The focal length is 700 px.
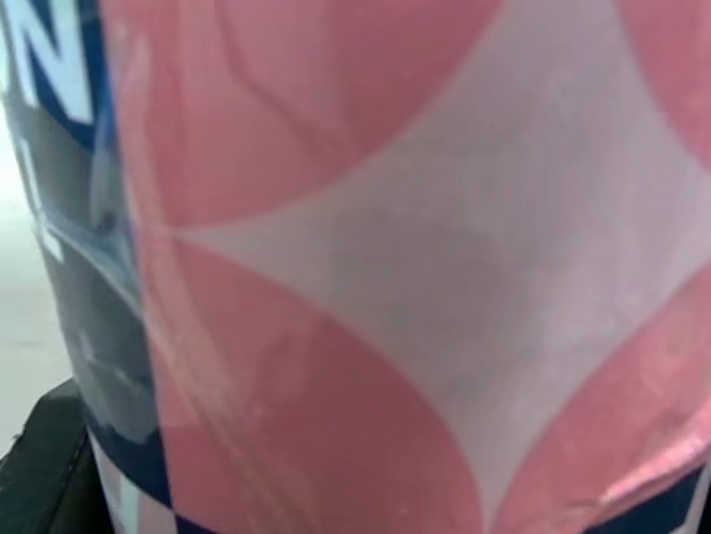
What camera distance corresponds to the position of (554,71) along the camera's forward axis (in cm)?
4.4

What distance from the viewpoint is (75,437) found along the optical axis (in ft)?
0.217

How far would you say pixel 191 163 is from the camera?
0.048 meters

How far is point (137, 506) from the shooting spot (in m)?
0.058

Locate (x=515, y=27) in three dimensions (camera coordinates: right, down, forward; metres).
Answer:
(0.010, -0.014, 0.043)

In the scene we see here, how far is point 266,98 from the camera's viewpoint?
4.5 cm

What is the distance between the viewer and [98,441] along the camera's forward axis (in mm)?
59

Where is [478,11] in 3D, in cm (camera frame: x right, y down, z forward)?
(0.7, -1.5, 4.2)

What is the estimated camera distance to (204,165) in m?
0.048

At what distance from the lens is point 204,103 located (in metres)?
0.046

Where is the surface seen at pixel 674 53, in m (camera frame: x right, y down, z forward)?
(0.020, -0.014, 0.046)

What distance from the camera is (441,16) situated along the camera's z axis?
0.139 ft
